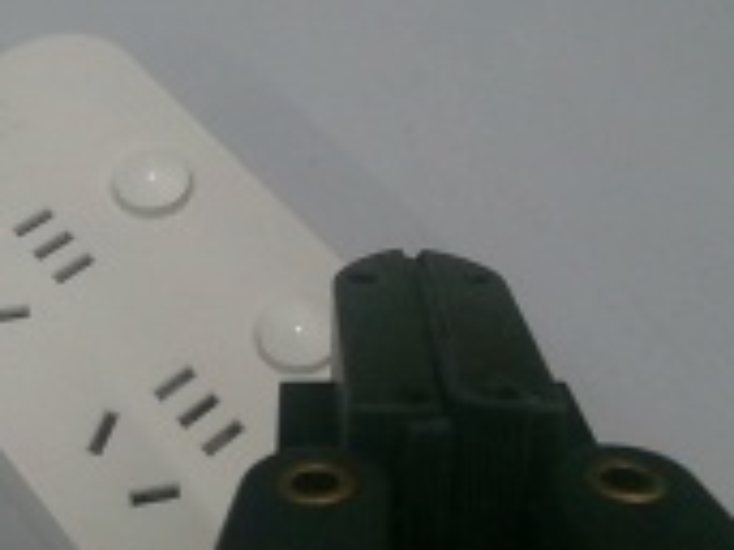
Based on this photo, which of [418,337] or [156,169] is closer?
[418,337]

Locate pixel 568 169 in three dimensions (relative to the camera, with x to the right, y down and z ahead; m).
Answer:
(0.049, -0.026, 0.230)

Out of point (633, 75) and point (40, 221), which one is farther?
point (633, 75)

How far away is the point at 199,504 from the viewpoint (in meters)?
0.142

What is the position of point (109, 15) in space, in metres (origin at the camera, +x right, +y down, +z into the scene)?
(-0.067, -0.067, 0.236)

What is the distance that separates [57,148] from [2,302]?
0.034 m

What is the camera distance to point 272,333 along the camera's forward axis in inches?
6.22

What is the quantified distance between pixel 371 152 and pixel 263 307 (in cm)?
7.5

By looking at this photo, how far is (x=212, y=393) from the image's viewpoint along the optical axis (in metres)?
0.152

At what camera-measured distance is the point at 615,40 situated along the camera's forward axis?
0.257m

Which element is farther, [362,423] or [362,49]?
[362,49]

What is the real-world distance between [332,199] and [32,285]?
0.260ft

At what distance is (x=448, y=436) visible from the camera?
78 mm

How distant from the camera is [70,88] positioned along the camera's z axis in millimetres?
181

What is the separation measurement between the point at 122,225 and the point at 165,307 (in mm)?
19

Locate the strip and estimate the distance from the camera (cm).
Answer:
[23, 290], 15.6 cm

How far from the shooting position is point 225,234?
168mm

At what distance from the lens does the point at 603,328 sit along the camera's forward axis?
0.209m
